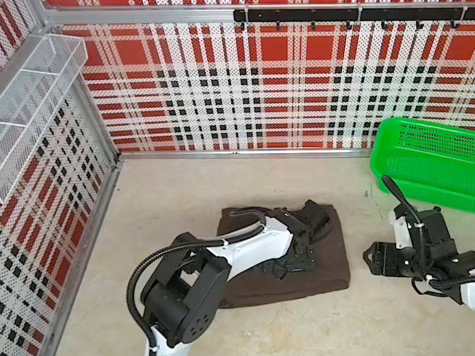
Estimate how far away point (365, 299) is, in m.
0.930
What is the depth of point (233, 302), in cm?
89.9
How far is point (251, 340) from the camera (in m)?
0.875
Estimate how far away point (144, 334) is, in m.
0.548
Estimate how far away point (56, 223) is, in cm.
99.8
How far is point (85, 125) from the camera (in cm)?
114.2
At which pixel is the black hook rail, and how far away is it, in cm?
(312, 15), 90.8 cm
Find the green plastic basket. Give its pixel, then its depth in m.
(462, 167), 1.195 m
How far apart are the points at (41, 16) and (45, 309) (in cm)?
67.8
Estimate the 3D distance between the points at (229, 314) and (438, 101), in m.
0.829
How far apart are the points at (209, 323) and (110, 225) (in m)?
0.643
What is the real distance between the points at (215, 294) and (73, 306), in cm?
57.6
